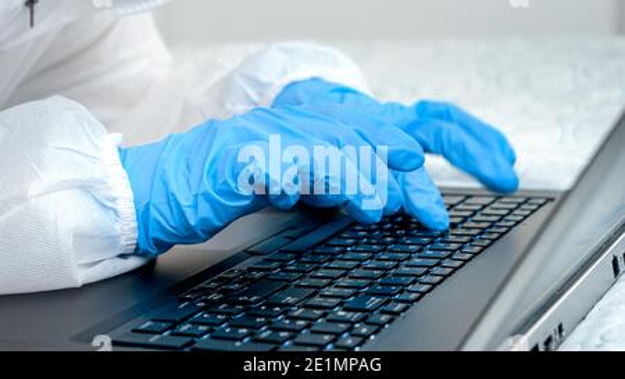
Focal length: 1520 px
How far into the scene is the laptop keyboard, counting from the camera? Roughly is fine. 85 centimeters
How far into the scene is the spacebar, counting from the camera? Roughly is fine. 97 centimeters
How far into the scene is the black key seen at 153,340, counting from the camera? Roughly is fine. 78 centimeters
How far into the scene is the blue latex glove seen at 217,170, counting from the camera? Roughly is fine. 93 centimeters
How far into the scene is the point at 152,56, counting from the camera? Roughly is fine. 143 centimeters
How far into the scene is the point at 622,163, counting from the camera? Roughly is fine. 87 centimeters
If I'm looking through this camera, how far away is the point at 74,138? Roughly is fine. 91 centimeters
